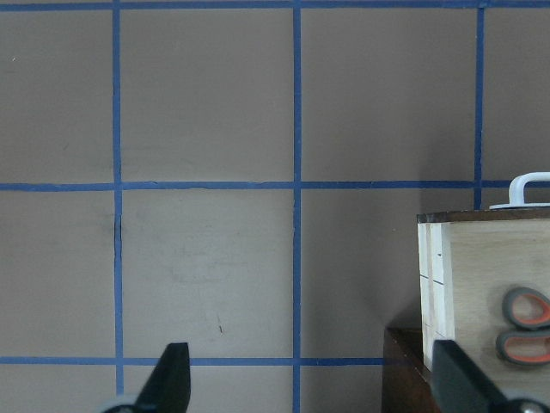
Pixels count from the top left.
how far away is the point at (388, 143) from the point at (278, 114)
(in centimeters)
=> 15 cm
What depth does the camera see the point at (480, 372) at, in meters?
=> 0.12 m
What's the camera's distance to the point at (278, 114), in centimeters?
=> 53 cm
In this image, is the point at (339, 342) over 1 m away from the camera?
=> nope
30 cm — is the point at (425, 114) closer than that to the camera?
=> nope
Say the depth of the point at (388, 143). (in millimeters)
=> 530 mm
